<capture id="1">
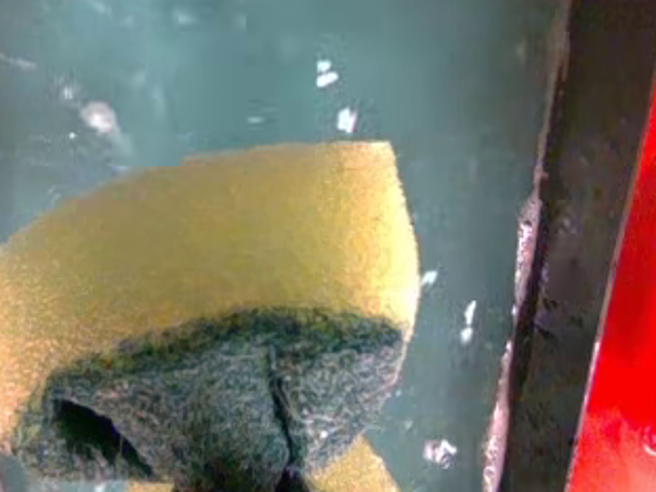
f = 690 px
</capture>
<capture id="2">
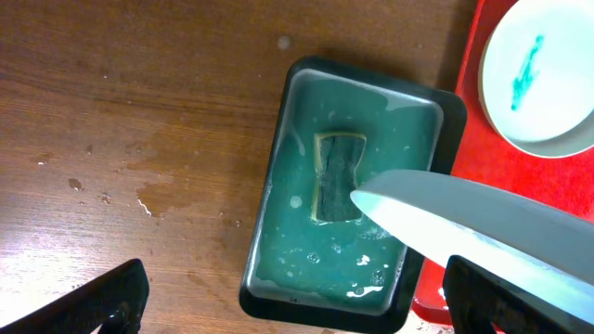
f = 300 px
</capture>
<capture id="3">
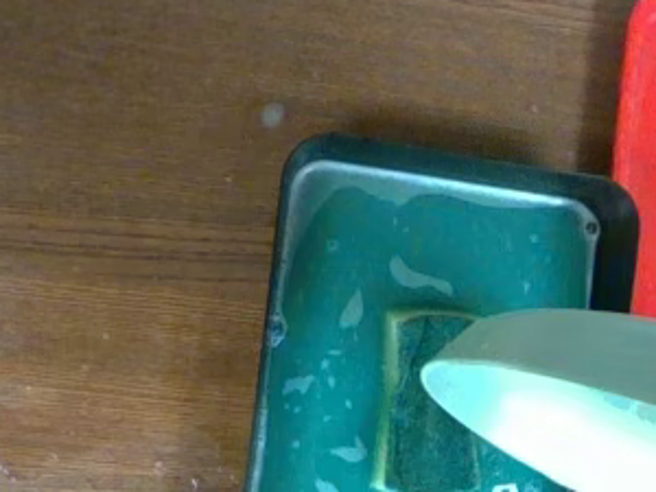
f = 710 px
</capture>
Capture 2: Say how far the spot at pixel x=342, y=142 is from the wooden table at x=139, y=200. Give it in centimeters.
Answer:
~22.6 centimetres.
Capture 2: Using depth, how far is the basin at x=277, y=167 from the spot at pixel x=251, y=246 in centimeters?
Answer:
~9.3 centimetres.
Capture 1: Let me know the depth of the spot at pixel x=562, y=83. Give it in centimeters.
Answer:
~18.4 centimetres.
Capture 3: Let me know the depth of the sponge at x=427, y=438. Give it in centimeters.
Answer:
~35.7 centimetres.
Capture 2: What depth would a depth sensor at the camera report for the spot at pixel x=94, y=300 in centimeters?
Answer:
~7.1 centimetres.
